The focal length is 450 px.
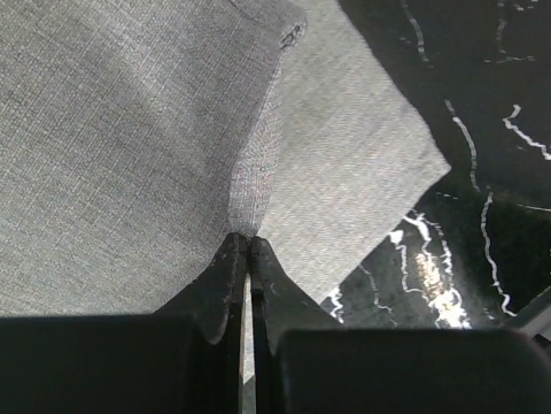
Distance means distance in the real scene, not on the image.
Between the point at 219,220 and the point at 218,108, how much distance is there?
0.041m

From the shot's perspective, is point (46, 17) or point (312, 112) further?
point (312, 112)

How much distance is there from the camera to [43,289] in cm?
16.3

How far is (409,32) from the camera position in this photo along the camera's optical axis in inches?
7.44

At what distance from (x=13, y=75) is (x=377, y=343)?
0.476 feet

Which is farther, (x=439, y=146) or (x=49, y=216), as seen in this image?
(x=439, y=146)

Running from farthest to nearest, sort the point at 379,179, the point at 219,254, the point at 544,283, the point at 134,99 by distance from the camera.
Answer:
1. the point at 544,283
2. the point at 379,179
3. the point at 134,99
4. the point at 219,254

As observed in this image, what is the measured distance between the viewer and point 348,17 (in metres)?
0.176

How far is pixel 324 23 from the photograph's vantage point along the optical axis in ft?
0.569

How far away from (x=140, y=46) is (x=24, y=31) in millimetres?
36

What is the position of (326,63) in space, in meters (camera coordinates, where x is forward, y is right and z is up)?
(0.180, 0.021, 0.058)

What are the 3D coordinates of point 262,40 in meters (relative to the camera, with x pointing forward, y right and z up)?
(0.151, -0.005, 0.057)

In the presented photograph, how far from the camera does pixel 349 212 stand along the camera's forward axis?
207mm

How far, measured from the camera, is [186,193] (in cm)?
16.4

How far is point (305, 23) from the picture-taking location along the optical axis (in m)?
0.155

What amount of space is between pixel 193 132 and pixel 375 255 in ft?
0.368

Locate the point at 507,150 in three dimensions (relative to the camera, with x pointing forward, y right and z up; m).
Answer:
(0.232, 0.119, 0.029)

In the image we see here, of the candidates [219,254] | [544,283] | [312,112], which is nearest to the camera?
[219,254]

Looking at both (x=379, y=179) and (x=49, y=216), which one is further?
(x=379, y=179)

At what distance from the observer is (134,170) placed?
0.518 feet

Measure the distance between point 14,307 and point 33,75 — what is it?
0.276 feet

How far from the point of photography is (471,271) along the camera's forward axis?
0.820 ft

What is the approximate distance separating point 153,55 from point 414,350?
136 millimetres
